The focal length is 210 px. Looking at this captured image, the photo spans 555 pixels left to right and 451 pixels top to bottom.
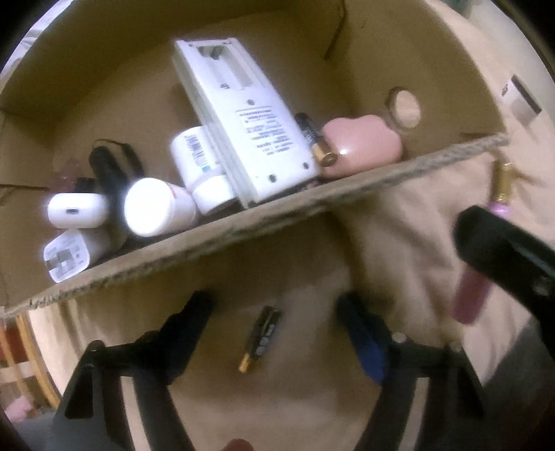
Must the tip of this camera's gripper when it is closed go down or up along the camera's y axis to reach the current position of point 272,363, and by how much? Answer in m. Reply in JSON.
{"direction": "down", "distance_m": 0.036}

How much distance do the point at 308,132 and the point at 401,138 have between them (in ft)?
0.168

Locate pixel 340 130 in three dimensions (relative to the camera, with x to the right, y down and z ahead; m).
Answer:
(0.034, -0.056, 0.099)

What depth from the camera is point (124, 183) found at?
0.109 meters

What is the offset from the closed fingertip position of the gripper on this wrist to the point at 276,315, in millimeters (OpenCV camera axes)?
(1, 7, -21)

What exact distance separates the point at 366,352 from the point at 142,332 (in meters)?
0.132

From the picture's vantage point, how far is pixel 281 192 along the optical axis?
0.093 meters

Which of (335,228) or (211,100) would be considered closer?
(211,100)

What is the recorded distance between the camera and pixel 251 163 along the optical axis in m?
0.089

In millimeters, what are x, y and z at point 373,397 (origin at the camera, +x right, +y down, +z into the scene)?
(62, 102, 97)

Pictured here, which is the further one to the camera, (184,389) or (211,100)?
(184,389)

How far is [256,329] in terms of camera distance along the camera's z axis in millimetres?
108

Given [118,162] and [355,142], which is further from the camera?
[118,162]

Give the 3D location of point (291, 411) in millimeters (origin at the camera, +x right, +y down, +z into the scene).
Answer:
(10, 107, 99)

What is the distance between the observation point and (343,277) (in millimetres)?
109

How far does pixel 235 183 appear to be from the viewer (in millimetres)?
91

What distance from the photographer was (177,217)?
3.32 inches

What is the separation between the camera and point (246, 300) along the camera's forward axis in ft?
0.364

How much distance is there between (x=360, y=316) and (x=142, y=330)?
0.131 m

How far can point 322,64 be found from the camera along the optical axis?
0.364 ft

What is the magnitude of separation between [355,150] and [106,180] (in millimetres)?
152

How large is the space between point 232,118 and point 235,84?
0.090ft

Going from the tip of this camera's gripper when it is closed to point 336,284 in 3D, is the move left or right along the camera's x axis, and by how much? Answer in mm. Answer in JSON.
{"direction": "right", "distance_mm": 33}

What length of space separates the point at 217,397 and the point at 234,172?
5.17 inches

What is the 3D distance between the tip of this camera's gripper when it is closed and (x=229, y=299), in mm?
31
